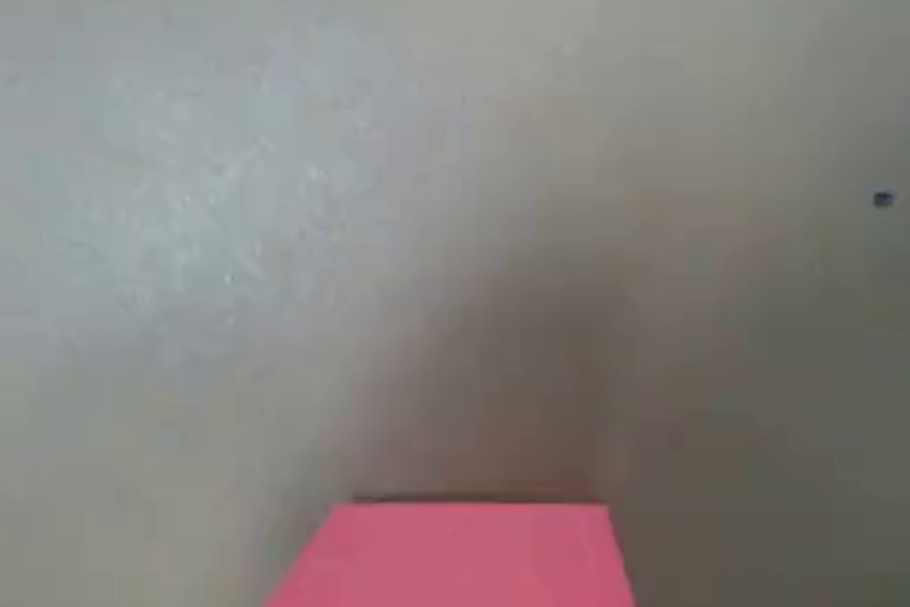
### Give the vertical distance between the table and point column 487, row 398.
Measured up from the table, point column 487, row 398 is at 0.0 cm.

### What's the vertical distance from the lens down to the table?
The lens's height over the table is 16.0 cm.

